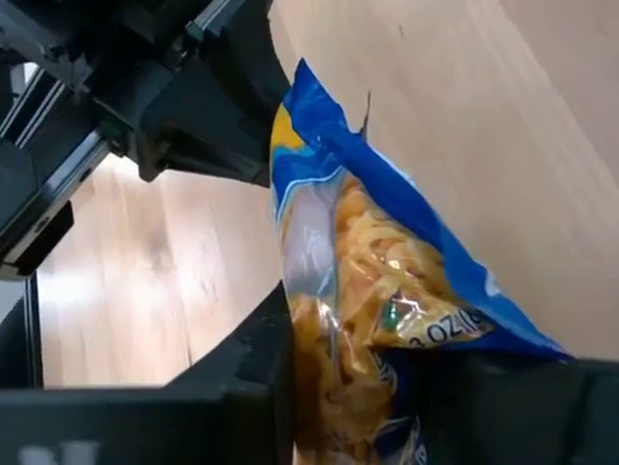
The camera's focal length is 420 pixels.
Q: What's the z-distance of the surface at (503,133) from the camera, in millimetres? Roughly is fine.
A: About 161 millimetres
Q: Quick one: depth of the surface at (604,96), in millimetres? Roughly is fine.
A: About 143 millimetres
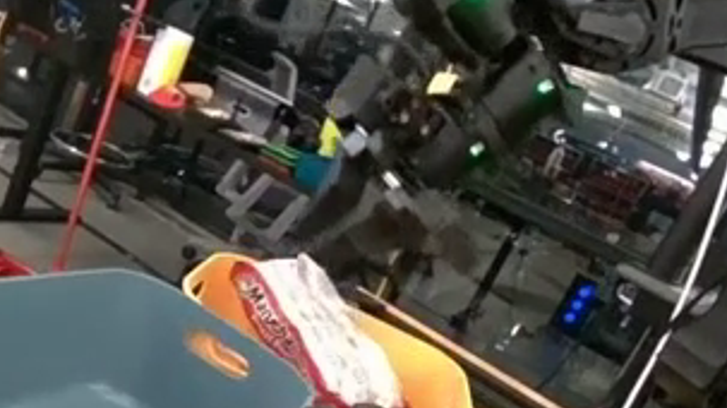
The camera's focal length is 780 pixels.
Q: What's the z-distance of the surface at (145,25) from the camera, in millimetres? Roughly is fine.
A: About 2381 millimetres
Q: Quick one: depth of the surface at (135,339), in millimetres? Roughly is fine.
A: About 472 millimetres
